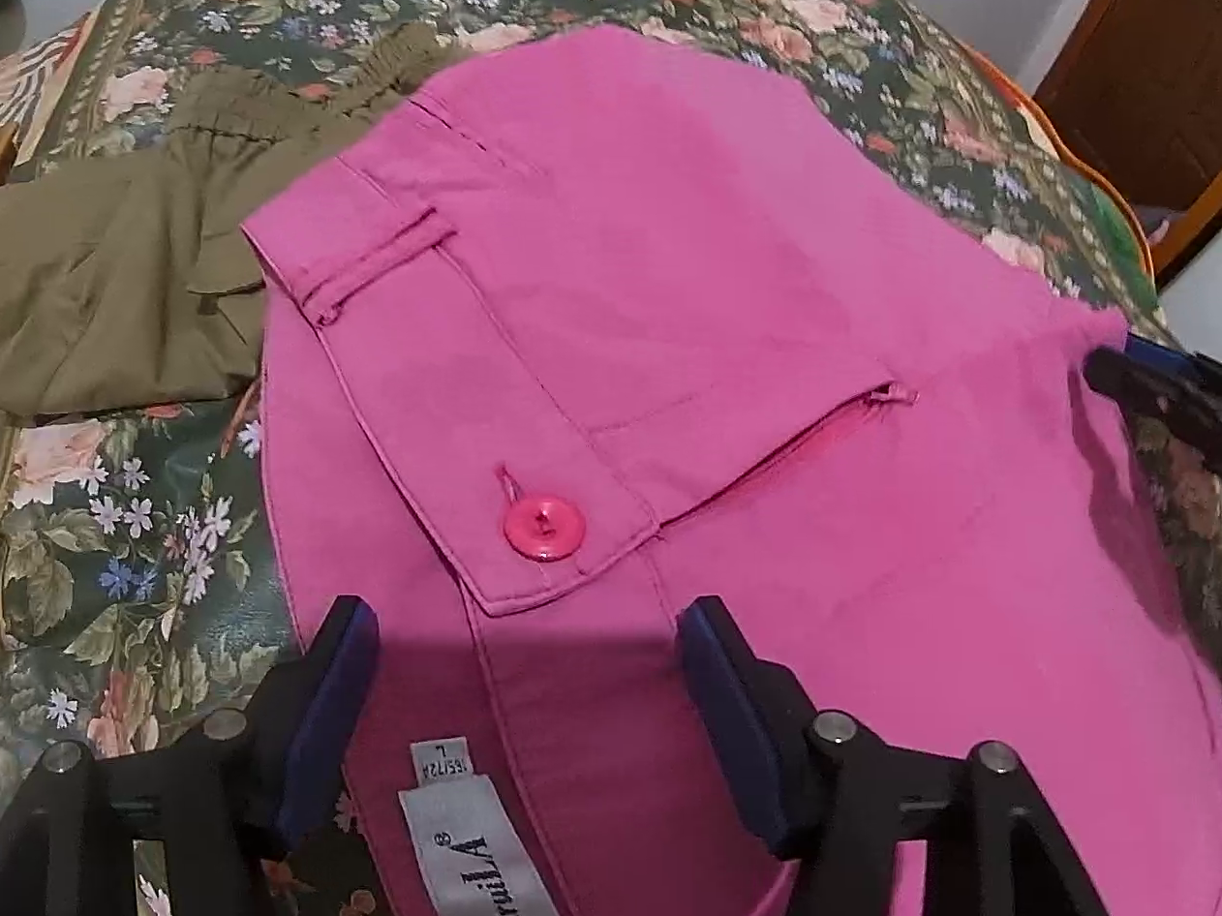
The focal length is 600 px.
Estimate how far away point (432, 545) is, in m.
0.124
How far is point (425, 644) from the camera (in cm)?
11.3
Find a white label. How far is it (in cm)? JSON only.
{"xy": [495, 907], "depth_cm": 8.2}
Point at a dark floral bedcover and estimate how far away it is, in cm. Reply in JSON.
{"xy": [124, 605], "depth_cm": 18.3}
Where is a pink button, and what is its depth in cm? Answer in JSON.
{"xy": [543, 527], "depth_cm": 12.3}
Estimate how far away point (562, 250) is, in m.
0.162
